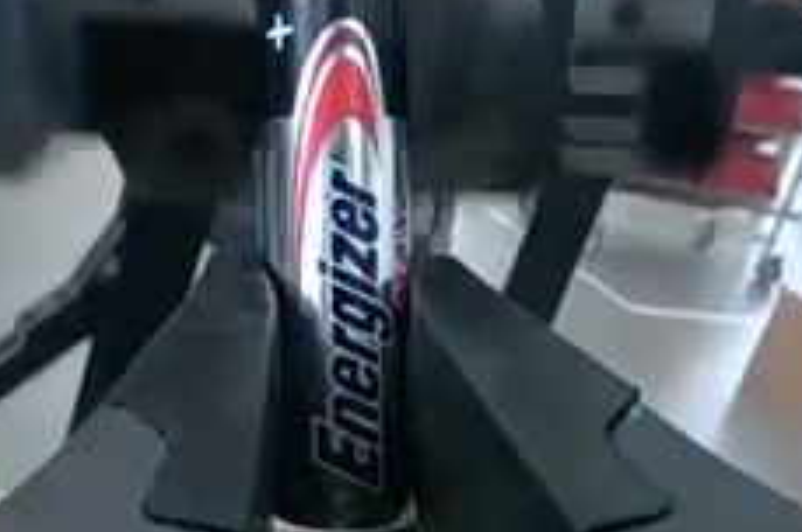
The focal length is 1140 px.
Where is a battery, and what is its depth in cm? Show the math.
Location: (334, 138)
Edges: (264, 254), (408, 253)
Apparent span = √((408 - 264)² + (254 - 253)²) = 144 px
Actual span ≈ 1.2 cm
Depth = focal length × actual span / apparent span = 1140 × 1.2 / 144 = 9.5 cm
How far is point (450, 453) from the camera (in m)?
0.084
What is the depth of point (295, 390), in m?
0.093
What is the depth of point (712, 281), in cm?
444.0
